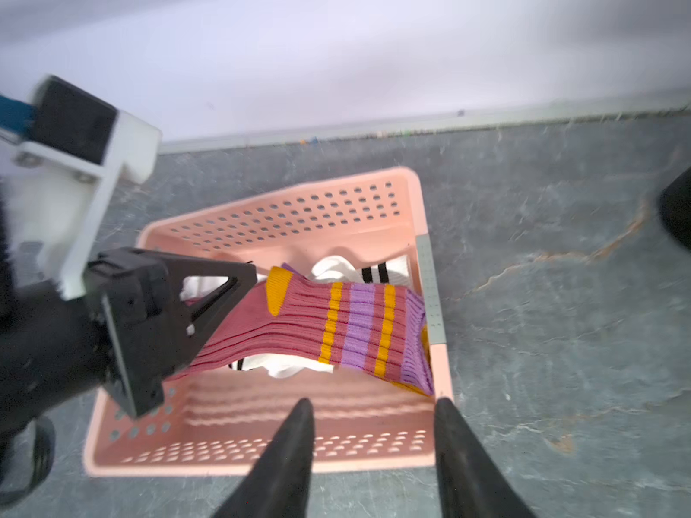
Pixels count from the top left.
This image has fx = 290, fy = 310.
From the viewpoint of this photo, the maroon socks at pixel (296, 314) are 28.9 cm away.
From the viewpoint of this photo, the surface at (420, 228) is 23.1 cm away.
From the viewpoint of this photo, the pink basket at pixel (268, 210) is 30.8 cm away.
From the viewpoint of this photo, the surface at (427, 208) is 32.6 cm away.
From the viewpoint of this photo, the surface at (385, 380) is 27.5 cm away.
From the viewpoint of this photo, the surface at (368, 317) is 27.1 cm away.
